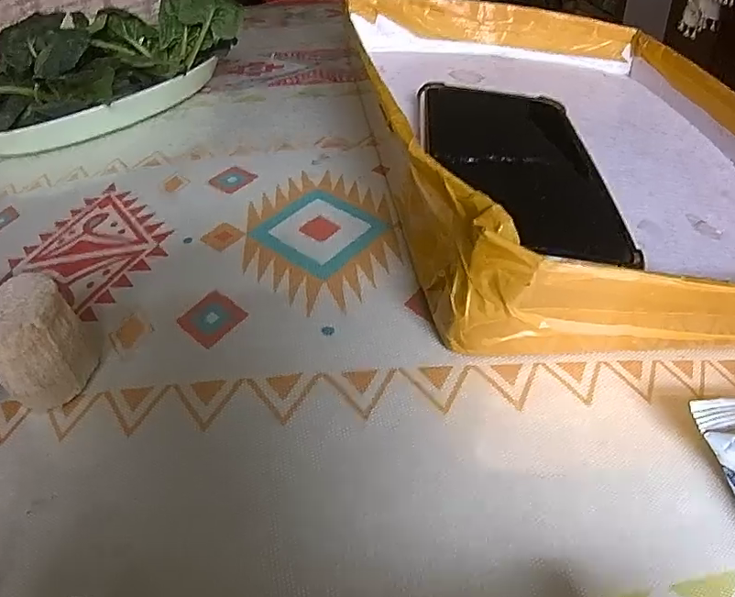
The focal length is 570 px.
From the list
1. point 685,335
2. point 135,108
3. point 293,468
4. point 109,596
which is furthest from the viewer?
point 135,108

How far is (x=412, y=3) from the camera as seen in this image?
0.365m

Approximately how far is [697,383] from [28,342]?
19.7cm

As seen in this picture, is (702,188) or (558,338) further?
(702,188)

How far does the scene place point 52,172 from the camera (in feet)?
0.854

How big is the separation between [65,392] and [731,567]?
0.620ft

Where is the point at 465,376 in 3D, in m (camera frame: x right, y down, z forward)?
(0.027, 0.021, 0.156)

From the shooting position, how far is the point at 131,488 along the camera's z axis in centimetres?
12.5

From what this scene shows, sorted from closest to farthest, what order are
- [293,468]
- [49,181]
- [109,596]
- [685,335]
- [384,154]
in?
[109,596], [293,468], [685,335], [384,154], [49,181]

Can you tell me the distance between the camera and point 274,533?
118mm

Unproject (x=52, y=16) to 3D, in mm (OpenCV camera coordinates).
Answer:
(-225, -231, 340)

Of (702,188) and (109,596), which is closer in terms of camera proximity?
(109,596)

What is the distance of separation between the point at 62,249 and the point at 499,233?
0.555 feet

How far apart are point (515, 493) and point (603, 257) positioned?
0.304ft

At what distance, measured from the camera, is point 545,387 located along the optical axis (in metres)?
0.154

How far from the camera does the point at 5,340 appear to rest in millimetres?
125

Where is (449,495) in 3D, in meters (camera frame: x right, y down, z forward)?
(0.020, 0.046, 0.127)

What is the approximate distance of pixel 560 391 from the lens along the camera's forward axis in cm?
15.3

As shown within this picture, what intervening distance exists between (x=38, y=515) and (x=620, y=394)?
16.5 centimetres

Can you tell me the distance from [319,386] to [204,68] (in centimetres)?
24.8

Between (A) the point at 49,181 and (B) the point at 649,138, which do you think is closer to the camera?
(A) the point at 49,181

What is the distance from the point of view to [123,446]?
0.135 meters

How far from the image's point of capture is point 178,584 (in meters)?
0.107
